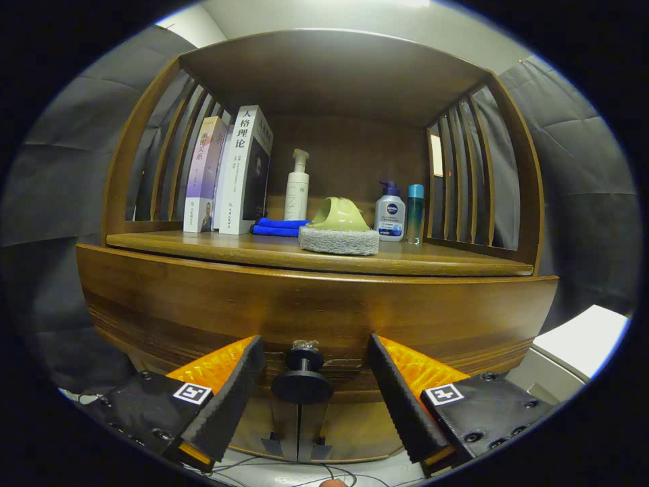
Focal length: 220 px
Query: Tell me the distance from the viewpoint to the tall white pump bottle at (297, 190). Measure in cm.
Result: 41.1
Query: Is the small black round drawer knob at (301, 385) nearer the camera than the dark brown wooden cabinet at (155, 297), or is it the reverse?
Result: small black round drawer knob
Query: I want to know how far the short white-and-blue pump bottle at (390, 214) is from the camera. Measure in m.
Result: 0.419
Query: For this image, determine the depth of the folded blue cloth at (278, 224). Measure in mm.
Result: 355
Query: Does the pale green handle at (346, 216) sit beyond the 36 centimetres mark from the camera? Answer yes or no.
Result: no
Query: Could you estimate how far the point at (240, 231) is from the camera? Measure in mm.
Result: 331
